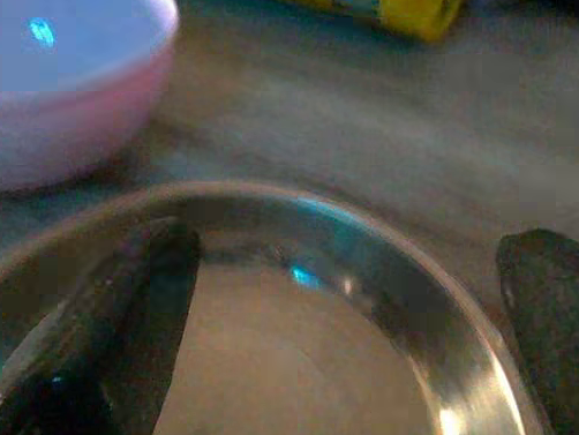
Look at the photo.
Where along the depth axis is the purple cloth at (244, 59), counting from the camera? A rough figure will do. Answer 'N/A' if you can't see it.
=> N/A
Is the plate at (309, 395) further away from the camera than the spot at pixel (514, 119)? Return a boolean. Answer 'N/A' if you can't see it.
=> False
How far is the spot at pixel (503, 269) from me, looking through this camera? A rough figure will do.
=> 9 cm
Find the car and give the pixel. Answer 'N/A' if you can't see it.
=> N/A
